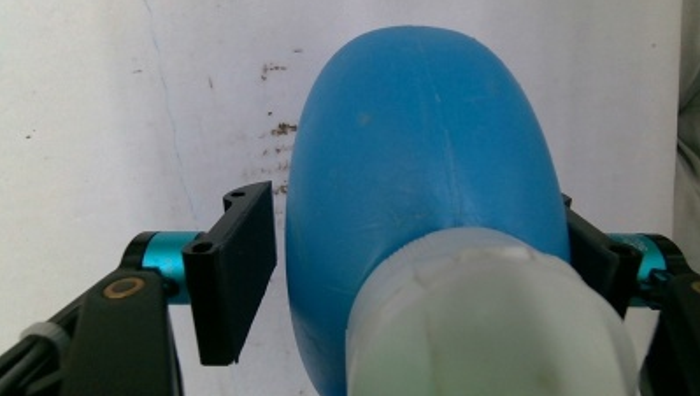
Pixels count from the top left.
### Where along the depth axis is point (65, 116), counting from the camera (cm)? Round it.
roughly 21 centimeters

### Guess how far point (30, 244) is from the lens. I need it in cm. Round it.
roughly 22 centimeters

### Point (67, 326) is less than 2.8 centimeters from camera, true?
no

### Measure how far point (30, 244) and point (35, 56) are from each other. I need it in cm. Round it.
roughly 11 centimeters

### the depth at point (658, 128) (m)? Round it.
roughly 0.23 meters

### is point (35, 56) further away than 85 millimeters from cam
yes

